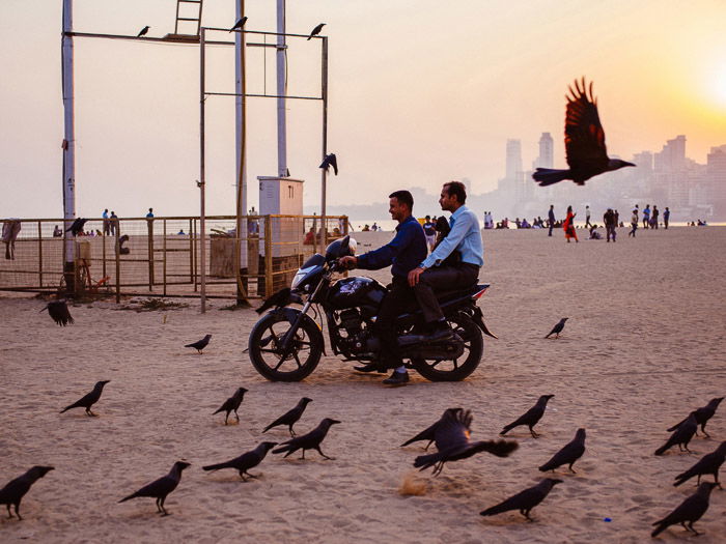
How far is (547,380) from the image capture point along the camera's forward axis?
821 cm

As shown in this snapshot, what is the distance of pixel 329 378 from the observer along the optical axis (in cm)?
848

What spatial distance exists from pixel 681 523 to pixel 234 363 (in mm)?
6203

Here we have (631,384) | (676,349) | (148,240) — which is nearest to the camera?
(631,384)

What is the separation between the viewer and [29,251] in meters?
18.3

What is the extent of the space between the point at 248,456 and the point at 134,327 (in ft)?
27.6

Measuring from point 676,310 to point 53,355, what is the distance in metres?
10.2

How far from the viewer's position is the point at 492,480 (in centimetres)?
508

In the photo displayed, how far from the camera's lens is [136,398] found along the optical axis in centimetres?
752

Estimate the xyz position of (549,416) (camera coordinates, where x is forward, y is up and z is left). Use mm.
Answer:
(6730, -1207, -1558)

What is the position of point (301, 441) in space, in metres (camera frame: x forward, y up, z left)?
(5.44, -1.15, 0.42)

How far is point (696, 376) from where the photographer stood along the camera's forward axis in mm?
8273

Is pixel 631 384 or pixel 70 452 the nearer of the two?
pixel 70 452

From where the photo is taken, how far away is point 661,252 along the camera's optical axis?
33594 millimetres

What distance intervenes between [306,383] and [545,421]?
2595mm

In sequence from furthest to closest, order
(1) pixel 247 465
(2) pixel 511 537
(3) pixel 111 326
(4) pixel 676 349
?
(3) pixel 111 326 > (4) pixel 676 349 > (1) pixel 247 465 > (2) pixel 511 537

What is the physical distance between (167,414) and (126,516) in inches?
93.9

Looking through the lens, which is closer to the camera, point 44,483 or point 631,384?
point 44,483

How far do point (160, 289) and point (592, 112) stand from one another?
635 inches

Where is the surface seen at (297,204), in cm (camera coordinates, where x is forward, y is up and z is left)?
(1800, 151, 147)

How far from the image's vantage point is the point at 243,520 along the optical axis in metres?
4.44

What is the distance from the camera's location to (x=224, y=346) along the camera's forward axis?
10.8 metres

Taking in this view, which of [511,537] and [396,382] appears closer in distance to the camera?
[511,537]
